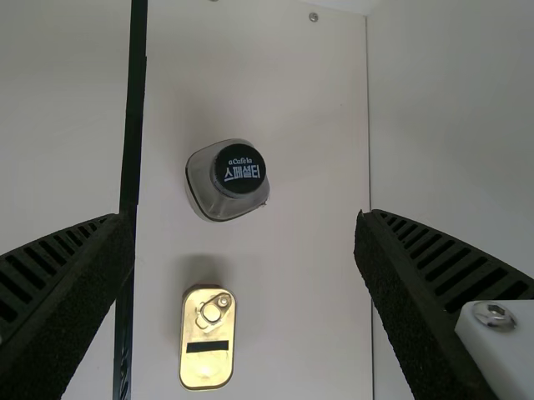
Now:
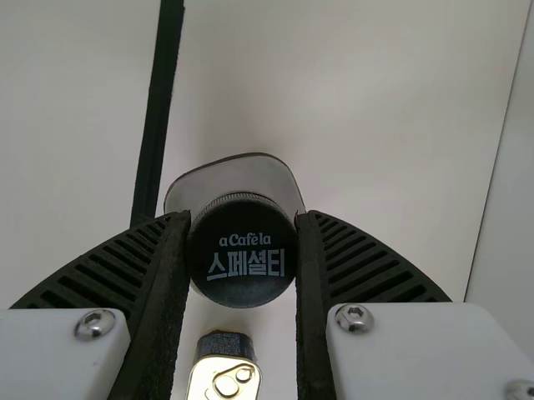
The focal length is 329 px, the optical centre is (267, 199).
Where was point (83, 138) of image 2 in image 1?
[78, 150]
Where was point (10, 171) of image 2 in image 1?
[19, 180]
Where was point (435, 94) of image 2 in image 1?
[320, 102]
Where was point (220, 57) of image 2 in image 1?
[175, 88]
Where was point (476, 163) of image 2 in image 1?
[356, 144]
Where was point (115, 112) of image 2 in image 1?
[101, 130]
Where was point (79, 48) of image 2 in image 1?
[71, 88]
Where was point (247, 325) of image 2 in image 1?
[219, 278]
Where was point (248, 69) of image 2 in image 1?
[195, 95]
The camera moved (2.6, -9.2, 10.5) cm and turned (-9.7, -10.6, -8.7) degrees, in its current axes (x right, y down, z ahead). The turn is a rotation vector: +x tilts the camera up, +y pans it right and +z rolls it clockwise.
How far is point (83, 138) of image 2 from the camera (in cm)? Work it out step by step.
In image 1: (78, 150)
Lens distortion: small
Corrected for the turn = (78, 150) rotated by (9.7, 10.6, 8.7) degrees = (158, 75)
Disparity in x = 158 - 83 = 75 px
Pixels from centre = 158 - 267 = -109 px
Depth = (focal length * move right - pixels from centre * move ahead) / disparity = (329 * 2.6 - (-109) * 10.5) / 75 = (855.4 - (-1144.5)) / 75 = 1999.9 / 75 = 26.7 cm
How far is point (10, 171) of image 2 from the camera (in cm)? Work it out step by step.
In image 1: (19, 180)
Lens distortion: small
Corrected for the turn = (19, 180) rotated by (9.7, 10.6, 8.7) degrees = (107, 98)
Disparity in x = 107 - 10 = 97 px
Pixels from centre = 107 - 267 = -160 px
Depth = (focal length * move right - pixels from centre * move ahead) / disparity = (329 * 2.6 - (-160) * 10.5) / 97 = (855.4 - (-1680)) / 97 = 2535.4 / 97 = 26.1 cm
